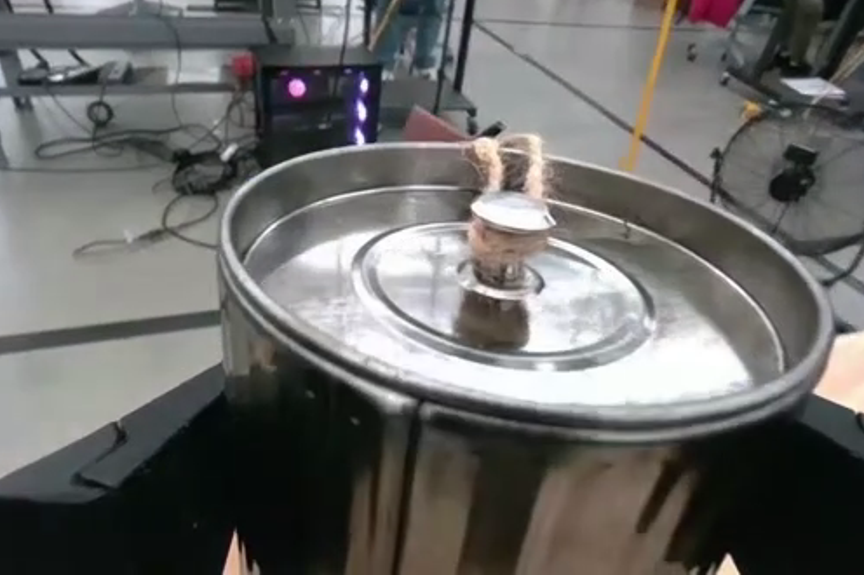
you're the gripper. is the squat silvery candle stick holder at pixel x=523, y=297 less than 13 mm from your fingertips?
No.
